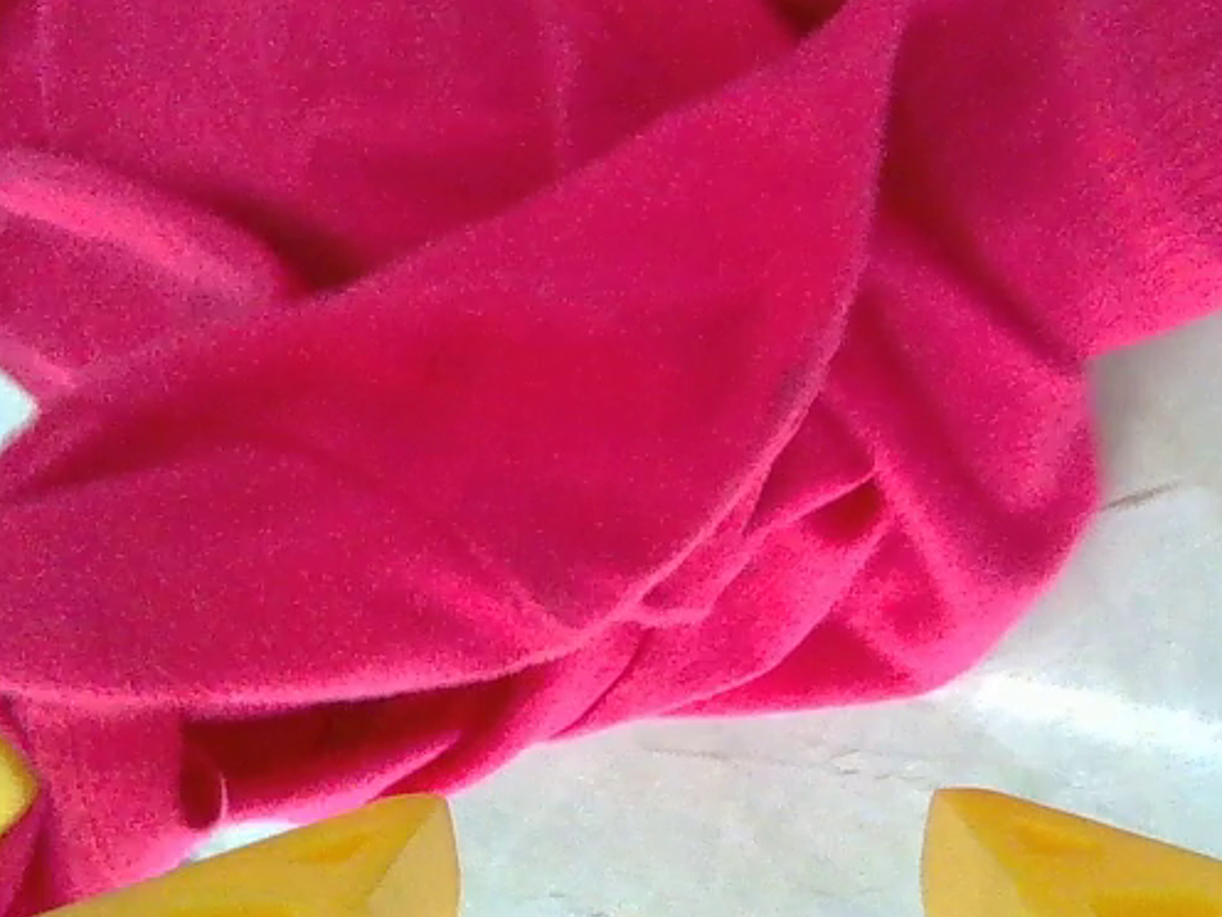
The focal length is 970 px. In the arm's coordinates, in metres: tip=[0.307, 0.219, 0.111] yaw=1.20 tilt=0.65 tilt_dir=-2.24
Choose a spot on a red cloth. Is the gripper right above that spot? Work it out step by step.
Red cloth: pixel (553, 301)
Going straight down, the gripper lands at: (991, 571)
Error right in the picture ≈ -0.052 m
Error up in the picture ≈ 0.045 m
Picture right, in the arm's axes = (cos(yaw), sin(yaw)) = (cos(1.20), sin(1.20)) = (0.362, 0.932)
Picture up, in the arm's axes = (-sin(yaw), cos(yaw)) = (-0.932, 0.362)
Move = error right × picture right + error up × picture up = -0.052 × (0.362, 0.932) + 0.045 × (-0.932, 0.362) = (-0.061, -0.032) m
Goal = tip + move = (0.307, 0.219) + (-0.061, -0.032) = (0.246, 0.187) m
Length of the move = √((-0.061)² + (-0.032)²) = 0.069 m
Lined up (within 0.02 m)? 0.069 ≥ 0.02, so no
